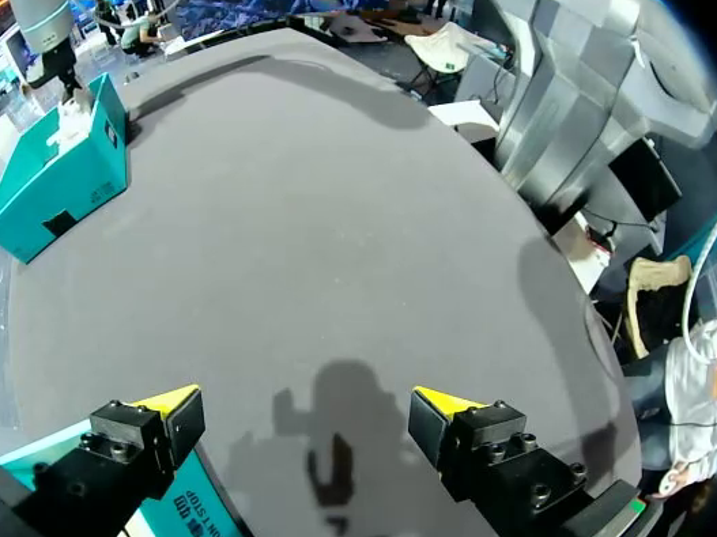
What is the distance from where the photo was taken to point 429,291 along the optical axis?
0.353m

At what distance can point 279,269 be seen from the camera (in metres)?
0.341

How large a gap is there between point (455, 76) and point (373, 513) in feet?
8.903

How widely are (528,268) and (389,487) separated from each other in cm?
35.8

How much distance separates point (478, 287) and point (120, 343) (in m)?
0.481

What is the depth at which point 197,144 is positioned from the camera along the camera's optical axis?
1.408ft

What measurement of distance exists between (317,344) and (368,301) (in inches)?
3.08

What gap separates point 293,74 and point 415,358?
66.1 cm

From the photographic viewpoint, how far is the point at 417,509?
235 millimetres

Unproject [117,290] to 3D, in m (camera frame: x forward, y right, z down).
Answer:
(0.297, -0.332, 0.025)

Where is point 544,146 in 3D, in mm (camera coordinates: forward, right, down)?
(587, 496, -322)

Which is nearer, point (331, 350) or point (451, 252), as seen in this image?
point (331, 350)

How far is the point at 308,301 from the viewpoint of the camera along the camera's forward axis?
0.329 meters

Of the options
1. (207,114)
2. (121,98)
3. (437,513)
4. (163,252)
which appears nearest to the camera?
(437,513)

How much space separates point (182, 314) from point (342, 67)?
0.670 m

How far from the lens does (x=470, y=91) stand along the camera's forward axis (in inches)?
42.96

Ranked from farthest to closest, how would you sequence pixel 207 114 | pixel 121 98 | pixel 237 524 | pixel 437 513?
pixel 121 98 > pixel 207 114 > pixel 437 513 > pixel 237 524

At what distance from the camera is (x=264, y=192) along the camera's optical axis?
39.1 cm

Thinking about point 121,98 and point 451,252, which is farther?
point 121,98

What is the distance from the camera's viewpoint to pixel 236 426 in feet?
0.835

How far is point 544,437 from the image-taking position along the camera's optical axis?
0.929 feet

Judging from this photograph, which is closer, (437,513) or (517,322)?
(437,513)

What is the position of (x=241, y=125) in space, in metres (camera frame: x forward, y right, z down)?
(0.459, -0.208, -0.272)
